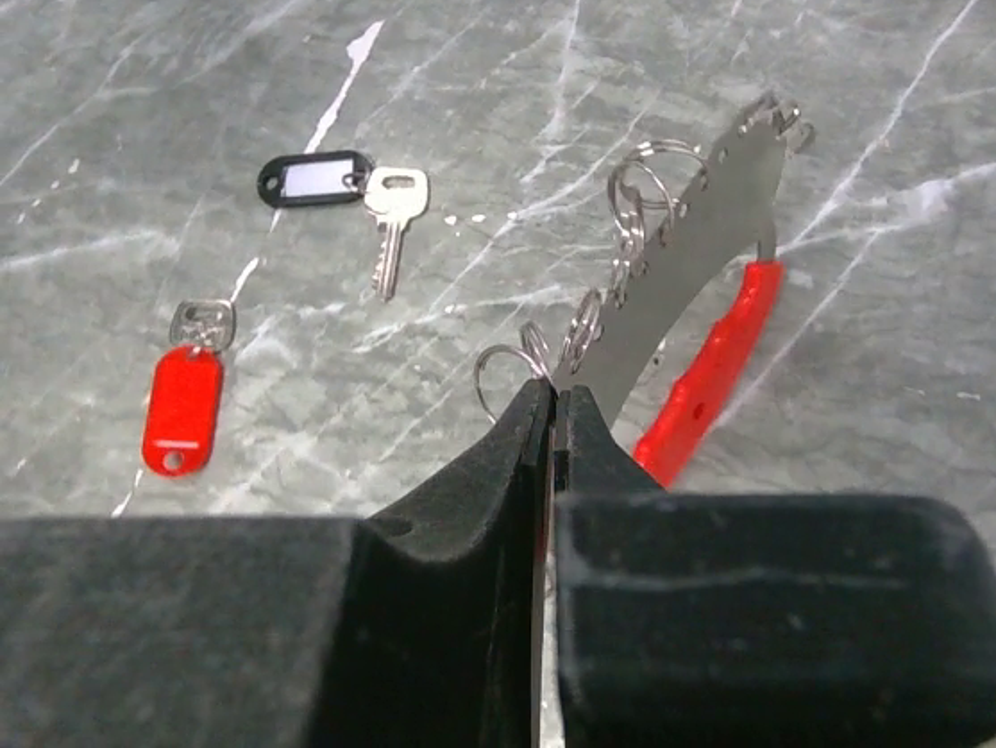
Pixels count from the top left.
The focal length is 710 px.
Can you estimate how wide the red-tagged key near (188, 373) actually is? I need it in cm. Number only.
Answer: 2.4
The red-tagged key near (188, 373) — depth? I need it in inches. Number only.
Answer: 10.3
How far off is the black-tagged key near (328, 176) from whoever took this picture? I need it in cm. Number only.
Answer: 28.0
